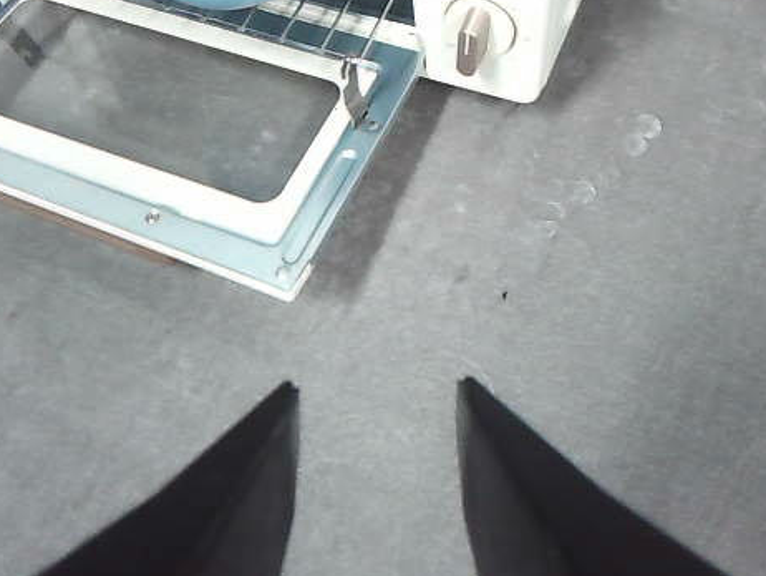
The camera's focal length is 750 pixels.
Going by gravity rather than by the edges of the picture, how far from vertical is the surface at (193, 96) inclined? 90 degrees
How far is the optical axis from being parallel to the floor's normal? 24 degrees
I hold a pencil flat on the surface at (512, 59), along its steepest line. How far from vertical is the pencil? 2 degrees
